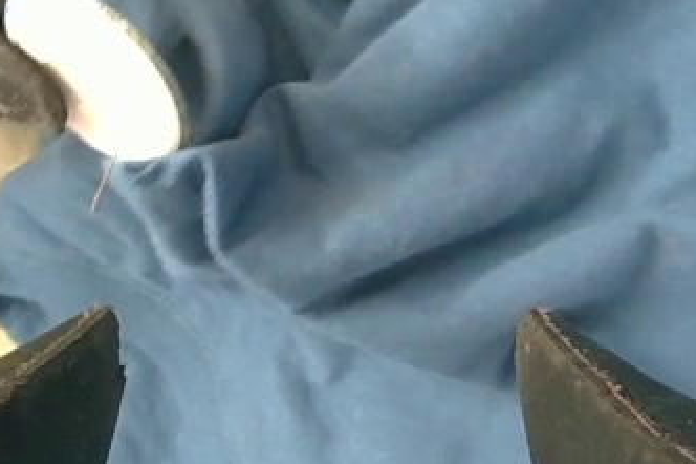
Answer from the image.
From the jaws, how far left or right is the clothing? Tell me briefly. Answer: From here, 6.1 cm to the right.
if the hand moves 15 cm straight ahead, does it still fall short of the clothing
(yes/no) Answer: no
